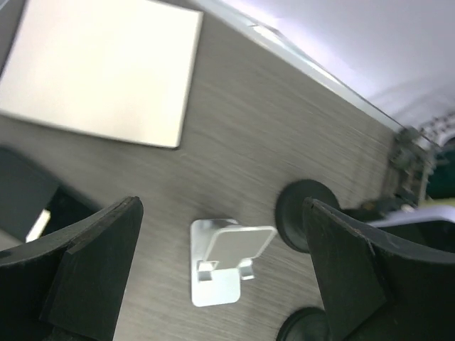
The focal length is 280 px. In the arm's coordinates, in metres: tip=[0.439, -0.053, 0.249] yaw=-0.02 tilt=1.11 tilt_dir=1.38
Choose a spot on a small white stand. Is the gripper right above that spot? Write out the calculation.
Small white stand: at (226, 259)
Where the gripper would land: (165, 220)
Offset right in the picture ≈ 0.059 m
Offset up in the picture ≈ -0.044 m
Picture right, in the arm's axes = (cos(yaw), sin(yaw)) = (cos(-0.02), sin(-0.02)) = (1.000, -0.020)
Picture up, in the arm's axes = (-sin(yaw), cos(yaw)) = (0.020, 1.000)
Move = offset right · picture right + offset up · picture up = 0.059 · (1.000, -0.020) + (-0.044) · (0.020, 1.000) = (0.058, -0.045) m
New position = tip + move = (0.439, -0.053) + (0.058, -0.045) = (0.497, -0.098) m
Distance to move = √(0.058² + (-0.045)²) = 0.073 m
Lined up (within 0.02 m)? 0.073 ≥ 0.02, so no
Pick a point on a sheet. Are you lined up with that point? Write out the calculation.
Sheet: at (99, 67)
Where the gripper would land: (165, 220)
Offset right in the picture ≈ -0.095 m
Offset up in the picture ≈ 0.193 m
Picture right, in the arm's axes = (cos(yaw), sin(yaw)) = (cos(-0.02), sin(-0.02)) = (1.000, -0.020)
Picture up, in the arm's axes = (-sin(yaw), cos(yaw)) = (0.020, 1.000)
Move = offset right · picture right + offset up · picture up = -0.095 · (1.000, -0.020) + 0.193 · (0.020, 1.000) = (-0.091, 0.195) m
New position = tip + move = (0.439, -0.053) + (-0.091, 0.195) = (0.348, 0.142) m
Distance to move = √((-0.091)² + 0.195²) = 0.215 m
Lined up (within 0.02 m)? 0.215 ≥ 0.02, so no
